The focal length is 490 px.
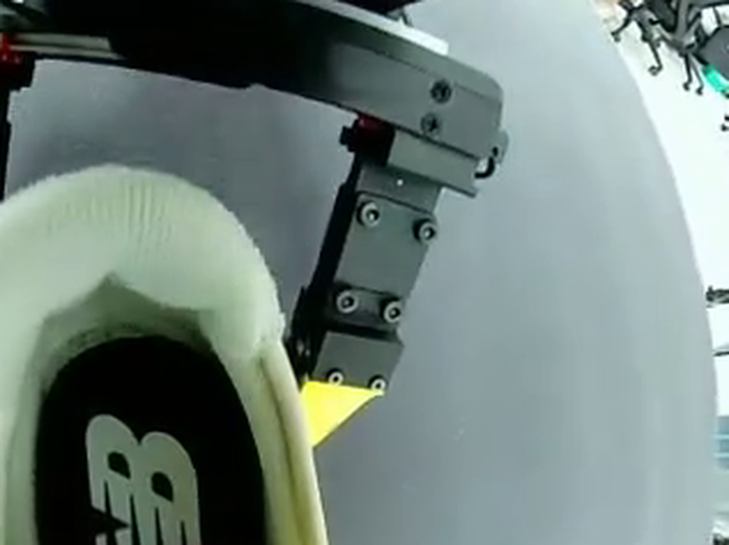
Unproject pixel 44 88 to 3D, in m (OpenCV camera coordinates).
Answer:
(-0.123, -0.085, 0.161)

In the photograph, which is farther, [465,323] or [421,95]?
[465,323]

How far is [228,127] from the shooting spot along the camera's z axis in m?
0.189

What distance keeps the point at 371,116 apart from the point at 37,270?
2.48 inches

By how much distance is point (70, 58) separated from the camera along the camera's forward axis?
79 mm

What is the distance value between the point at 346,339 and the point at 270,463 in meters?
0.033

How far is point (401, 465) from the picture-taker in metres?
0.179

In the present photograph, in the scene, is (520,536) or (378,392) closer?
(378,392)

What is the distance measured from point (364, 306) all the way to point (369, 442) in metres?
0.085

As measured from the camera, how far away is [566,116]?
0.302 metres

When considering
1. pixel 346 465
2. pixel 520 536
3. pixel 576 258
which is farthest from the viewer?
pixel 576 258

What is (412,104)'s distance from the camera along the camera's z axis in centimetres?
9.0

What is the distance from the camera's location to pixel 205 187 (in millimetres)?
177

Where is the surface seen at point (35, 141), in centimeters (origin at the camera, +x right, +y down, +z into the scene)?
(-12.1, -5.8, 15.4)

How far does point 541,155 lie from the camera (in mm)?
272

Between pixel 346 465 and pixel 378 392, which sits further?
pixel 346 465

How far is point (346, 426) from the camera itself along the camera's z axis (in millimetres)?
173

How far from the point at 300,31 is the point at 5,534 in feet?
0.380

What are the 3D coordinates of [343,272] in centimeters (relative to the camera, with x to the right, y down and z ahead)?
(-0.4, 0.0, 10.7)

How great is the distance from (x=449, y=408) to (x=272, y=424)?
12.5 centimetres

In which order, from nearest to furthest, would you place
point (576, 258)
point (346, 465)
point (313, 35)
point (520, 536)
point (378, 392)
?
1. point (313, 35)
2. point (378, 392)
3. point (346, 465)
4. point (520, 536)
5. point (576, 258)

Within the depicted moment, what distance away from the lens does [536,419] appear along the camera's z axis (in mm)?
217

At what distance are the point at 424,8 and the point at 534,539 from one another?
297 millimetres
